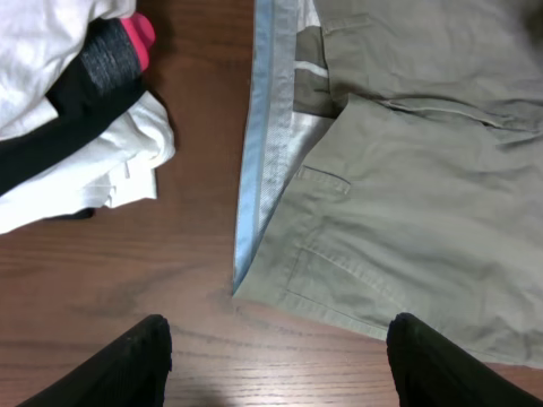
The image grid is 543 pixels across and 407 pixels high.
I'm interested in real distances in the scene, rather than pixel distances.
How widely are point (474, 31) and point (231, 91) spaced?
253 millimetres

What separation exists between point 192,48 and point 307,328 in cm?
28.3

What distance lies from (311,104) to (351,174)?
3.02 inches

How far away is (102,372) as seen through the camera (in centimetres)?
6.4

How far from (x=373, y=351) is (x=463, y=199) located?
17.0cm

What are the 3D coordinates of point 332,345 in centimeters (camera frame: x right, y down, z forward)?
(5.7, 13.3, 34.1)

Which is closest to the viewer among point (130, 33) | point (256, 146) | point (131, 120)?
point (130, 33)

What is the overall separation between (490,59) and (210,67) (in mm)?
279

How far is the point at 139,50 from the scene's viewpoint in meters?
0.282

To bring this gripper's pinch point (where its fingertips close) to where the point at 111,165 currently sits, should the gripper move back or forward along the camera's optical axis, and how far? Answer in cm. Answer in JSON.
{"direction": "forward", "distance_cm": 19.6}

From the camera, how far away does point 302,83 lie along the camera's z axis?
0.350m

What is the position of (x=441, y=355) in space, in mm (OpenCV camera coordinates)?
(32, 29, 69)

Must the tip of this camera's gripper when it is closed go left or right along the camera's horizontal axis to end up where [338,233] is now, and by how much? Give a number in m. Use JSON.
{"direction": "right", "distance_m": 0.062}

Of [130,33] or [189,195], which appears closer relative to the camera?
[130,33]

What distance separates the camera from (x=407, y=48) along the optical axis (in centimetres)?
35.7

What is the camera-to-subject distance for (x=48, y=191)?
0.275 meters

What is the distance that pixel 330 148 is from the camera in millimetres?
340

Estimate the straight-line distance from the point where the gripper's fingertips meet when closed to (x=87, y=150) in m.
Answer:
0.246

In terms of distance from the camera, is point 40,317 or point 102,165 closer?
point 102,165

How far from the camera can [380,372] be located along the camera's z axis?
1.124 feet

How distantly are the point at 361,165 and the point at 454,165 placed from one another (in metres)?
0.094

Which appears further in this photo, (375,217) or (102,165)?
(375,217)

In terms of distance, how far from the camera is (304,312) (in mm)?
341

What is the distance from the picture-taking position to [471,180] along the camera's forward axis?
35.4 cm

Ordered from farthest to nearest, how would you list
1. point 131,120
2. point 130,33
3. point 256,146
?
1. point 256,146
2. point 131,120
3. point 130,33

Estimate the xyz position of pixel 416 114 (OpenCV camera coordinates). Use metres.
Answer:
(0.142, -0.087, 0.354)

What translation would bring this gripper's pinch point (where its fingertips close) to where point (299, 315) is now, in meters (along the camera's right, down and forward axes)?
(0.024, 0.071, 0.245)
